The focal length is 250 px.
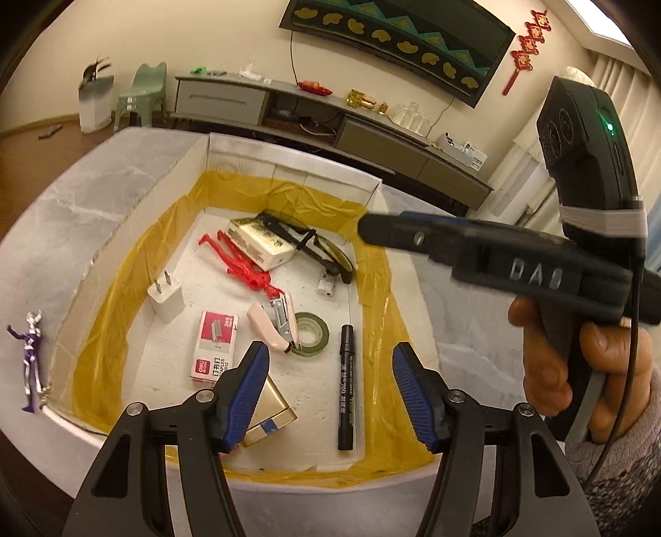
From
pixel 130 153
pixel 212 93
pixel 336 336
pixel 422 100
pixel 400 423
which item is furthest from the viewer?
pixel 422 100

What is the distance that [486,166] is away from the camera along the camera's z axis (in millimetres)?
1693

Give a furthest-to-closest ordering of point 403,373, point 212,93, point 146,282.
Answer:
point 212,93 → point 146,282 → point 403,373

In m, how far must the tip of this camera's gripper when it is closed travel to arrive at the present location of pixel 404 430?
0.09

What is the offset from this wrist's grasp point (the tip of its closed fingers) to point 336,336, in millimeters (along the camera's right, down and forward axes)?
(8, 28, 152)

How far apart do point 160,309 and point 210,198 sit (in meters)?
0.17

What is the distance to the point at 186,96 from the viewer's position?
1.08m

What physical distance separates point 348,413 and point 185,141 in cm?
60.9

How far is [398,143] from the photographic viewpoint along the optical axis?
1.34 meters

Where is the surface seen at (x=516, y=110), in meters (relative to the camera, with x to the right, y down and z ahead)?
(1.485, -1.351, 1.265)

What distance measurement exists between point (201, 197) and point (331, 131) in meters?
1.45

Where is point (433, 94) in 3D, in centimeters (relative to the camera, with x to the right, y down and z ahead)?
(73.0, -130.9, 133.1)

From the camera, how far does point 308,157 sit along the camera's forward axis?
0.887 feet

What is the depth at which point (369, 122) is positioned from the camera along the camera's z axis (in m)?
1.29

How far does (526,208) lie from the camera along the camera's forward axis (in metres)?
1.50

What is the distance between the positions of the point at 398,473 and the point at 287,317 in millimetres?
172

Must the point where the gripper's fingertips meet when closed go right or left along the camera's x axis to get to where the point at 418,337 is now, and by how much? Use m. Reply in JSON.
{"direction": "right", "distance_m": 0.064}

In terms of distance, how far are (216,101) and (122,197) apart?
1317mm

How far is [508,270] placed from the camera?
2.88 inches

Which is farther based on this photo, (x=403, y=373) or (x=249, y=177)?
(x=249, y=177)

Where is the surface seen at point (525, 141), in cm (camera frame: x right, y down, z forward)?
(140.8, -100.0, 121.6)

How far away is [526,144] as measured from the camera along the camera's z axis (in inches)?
47.60

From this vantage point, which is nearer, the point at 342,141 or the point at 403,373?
the point at 403,373

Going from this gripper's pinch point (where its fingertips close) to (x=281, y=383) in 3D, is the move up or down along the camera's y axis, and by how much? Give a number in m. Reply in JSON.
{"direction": "down", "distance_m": 0.065}

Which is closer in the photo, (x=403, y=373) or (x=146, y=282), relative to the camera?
(x=403, y=373)

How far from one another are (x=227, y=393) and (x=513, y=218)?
2.20 metres

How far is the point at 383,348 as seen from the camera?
0.21m
